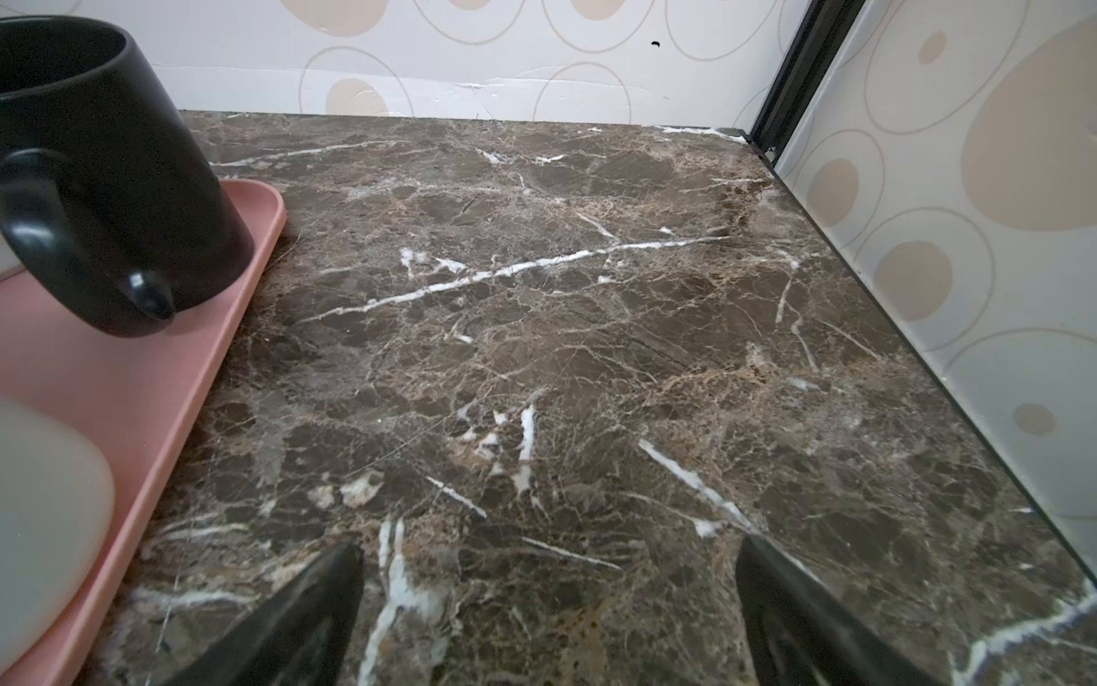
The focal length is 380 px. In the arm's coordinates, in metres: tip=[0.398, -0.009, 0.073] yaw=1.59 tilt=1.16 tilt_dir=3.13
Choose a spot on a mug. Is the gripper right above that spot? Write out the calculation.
Mug: at (123, 227)
Going straight down, the gripper lands at: (536, 601)
Offset right in the image ≈ -0.188 m
Offset up in the image ≈ 0.120 m
Image right, in the arm's axes = (cos(yaw), sin(yaw)) = (cos(1.59), sin(1.59)) = (-0.019, 1.000)
Image up, in the arm's axes = (-sin(yaw), cos(yaw)) = (-1.000, -0.019)
Move = offset right · image right + offset up · image up = -0.188 · (-0.019, 1.000) + 0.120 · (-1.000, -0.019) = (-0.116, -0.190) m
Goal = tip + move = (0.398, -0.009) + (-0.116, -0.190) = (0.282, -0.199) m
Distance to move = √((-0.116)² + (-0.190)²) = 0.223 m
Lined up (within 0.02 m)? 0.223 ≥ 0.02, so no
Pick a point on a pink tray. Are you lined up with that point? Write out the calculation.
Pink tray: at (127, 389)
Going straight down, the gripper lands at: (536, 601)
Offset right in the image ≈ -0.187 m
Offset up in the image ≈ 0.071 m
Image right, in the arm's axes = (cos(yaw), sin(yaw)) = (cos(1.59), sin(1.59)) = (-0.019, 1.000)
Image up, in the arm's axes = (-sin(yaw), cos(yaw)) = (-1.000, -0.019)
Move = offset right · image right + offset up · image up = -0.187 · (-0.019, 1.000) + 0.071 · (-1.000, -0.019) = (-0.067, -0.188) m
Goal = tip + move = (0.398, -0.009) + (-0.067, -0.188) = (0.331, -0.197) m
Distance to move = √((-0.067)² + (-0.188)²) = 0.200 m
Lined up (within 0.02 m)? 0.200 ≥ 0.02, so no
